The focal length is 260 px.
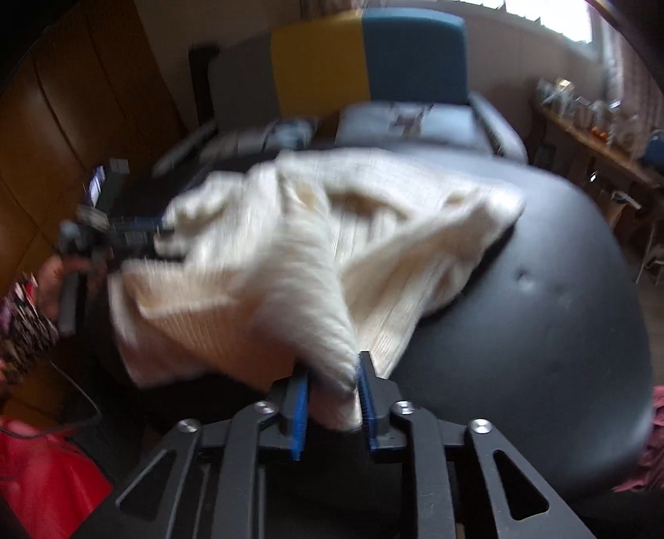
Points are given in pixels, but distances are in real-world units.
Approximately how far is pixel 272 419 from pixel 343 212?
0.861ft

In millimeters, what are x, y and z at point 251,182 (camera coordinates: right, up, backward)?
(-121, 160, -349)

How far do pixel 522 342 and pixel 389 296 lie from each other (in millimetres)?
148

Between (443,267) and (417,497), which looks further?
(443,267)

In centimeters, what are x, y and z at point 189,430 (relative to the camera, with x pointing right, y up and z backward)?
(-4.5, -4.5, -6.2)

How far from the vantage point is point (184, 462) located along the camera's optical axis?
0.049 meters

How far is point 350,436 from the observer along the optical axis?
0.586 feet

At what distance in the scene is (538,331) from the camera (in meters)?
0.194

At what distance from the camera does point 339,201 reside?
308mm

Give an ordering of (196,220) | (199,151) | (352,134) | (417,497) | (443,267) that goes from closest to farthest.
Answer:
1. (417,497)
2. (443,267)
3. (196,220)
4. (352,134)
5. (199,151)

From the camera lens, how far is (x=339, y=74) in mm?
673

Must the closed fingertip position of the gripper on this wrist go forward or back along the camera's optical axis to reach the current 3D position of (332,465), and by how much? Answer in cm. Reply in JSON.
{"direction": "forward", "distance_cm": 3.8}

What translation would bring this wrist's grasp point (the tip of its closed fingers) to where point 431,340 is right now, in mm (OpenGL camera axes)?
(88, -10, -84)

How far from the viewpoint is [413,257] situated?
0.207 m

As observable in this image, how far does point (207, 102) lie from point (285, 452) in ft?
4.537

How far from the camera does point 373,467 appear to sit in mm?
163

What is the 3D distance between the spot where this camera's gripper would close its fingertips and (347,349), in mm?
25

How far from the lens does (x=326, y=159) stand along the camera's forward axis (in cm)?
38.3

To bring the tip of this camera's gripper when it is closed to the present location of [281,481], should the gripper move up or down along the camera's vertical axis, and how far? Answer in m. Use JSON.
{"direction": "down", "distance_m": 0.123}

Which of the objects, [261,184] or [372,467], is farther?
[261,184]

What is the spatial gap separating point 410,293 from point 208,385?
21.0 centimetres

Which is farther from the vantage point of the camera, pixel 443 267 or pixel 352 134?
pixel 352 134

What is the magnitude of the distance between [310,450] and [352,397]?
111mm

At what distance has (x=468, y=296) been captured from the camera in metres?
0.230

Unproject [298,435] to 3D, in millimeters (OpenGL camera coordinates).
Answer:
(-10, -45, -69)

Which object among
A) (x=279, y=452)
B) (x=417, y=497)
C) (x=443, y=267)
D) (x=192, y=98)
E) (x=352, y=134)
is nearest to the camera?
(x=417, y=497)

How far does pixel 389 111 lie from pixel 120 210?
892 mm
